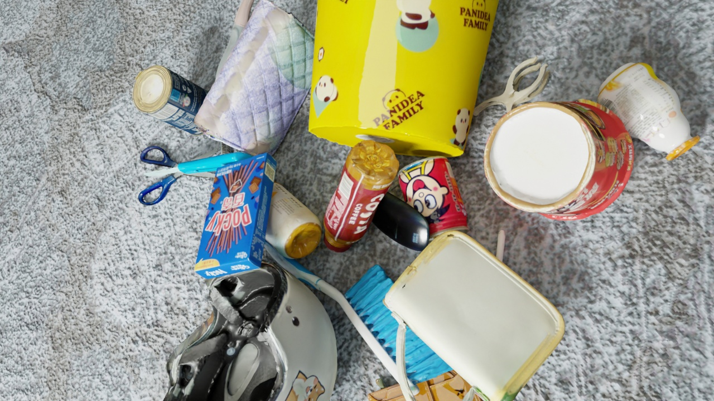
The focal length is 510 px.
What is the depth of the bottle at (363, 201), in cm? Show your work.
Endpoints: (381, 143), (337, 252)
Real span ~ 14.2 cm
Apparent span = sqrt((381 - 337)**2 + (252 - 143)**2) = 118 px
Depth = focal length * real span / apparent span = 510 * 14.2 / 118 = 61.4 cm
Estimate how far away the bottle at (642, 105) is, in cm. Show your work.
Endpoints: (612, 72), (689, 149)
Real span ~ 11.6 cm
Apparent span = sqrt((689 - 612)**2 + (149 - 72)**2) = 109 px
Depth = focal length * real span / apparent span = 510 * 11.6 / 109 = 54.3 cm
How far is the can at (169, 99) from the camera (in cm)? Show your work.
Endpoints: (135, 80), (198, 109)
Real span ~ 10.6 cm
Apparent span = sqrt((198 - 135)**2 + (109 - 80)**2) = 69 px
Depth = focal length * real span / apparent span = 510 * 10.6 / 69 = 78.3 cm
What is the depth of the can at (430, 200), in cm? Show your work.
Endpoints: (420, 159), (445, 231)
Real span ~ 9.2 cm
Apparent span = sqrt((445 - 420)**2 + (231 - 159)**2) = 76 px
Depth = focal length * real span / apparent span = 510 * 9.2 / 76 = 61.7 cm
